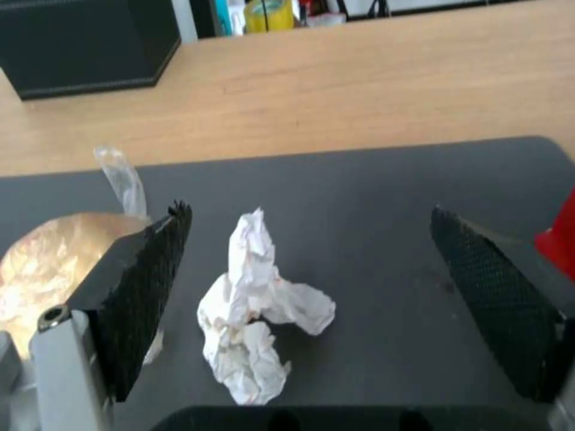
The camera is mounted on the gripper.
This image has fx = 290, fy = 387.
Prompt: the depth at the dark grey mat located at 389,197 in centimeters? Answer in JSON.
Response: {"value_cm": 23.1}

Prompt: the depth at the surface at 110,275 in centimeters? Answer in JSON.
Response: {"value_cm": 7.8}

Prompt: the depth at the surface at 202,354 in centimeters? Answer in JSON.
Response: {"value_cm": 17.4}

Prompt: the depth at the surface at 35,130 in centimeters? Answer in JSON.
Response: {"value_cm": 35.2}

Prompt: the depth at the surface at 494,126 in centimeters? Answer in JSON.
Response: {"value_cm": 27.4}

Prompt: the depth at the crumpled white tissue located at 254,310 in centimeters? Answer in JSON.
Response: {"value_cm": 15.8}

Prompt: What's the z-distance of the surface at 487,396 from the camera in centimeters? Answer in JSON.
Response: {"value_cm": 14.9}

